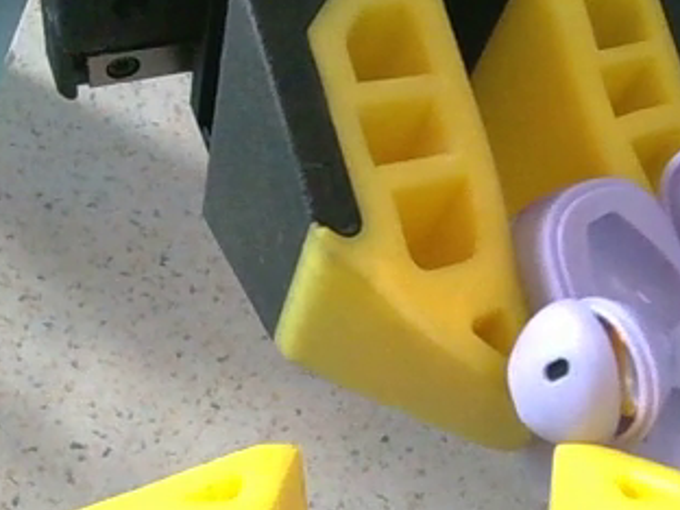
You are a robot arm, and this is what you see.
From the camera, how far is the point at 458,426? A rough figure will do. 4 inches
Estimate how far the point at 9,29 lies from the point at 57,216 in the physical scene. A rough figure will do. 5 inches
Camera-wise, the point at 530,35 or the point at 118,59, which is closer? the point at 530,35
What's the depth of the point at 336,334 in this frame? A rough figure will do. 4 inches
